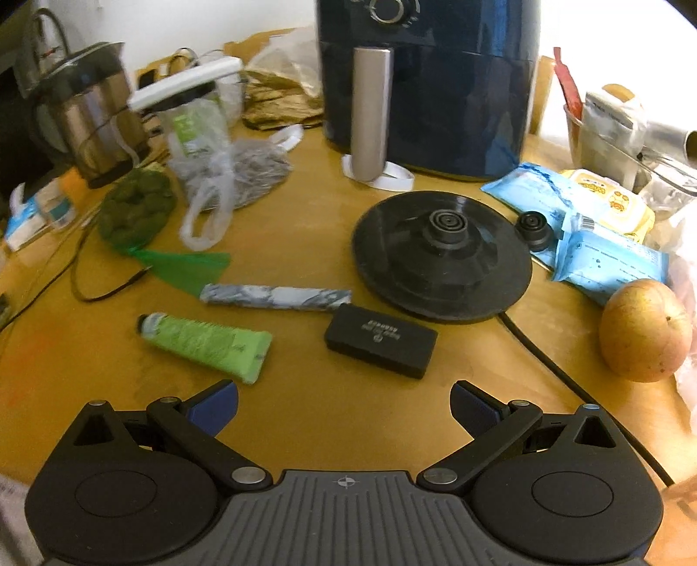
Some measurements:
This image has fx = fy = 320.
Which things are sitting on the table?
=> There is a kettle, a dark blue air fryer, plastic bags, a green tube, a grey-and-white rolled item, a black box, a round black lid, blue and yellow packets, a round fruit and a clear bowl of odds and ends.
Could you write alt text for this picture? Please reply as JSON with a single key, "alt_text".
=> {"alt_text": "A black two-fingered gripper reaches over a cluttered wooden table with a green tube, a black box, a round black lid and a dark blue appliance."}
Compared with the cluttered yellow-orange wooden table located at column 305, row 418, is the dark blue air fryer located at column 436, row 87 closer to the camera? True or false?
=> false
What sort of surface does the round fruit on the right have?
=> Its yellowish-brown skin is covered in fine speckles.
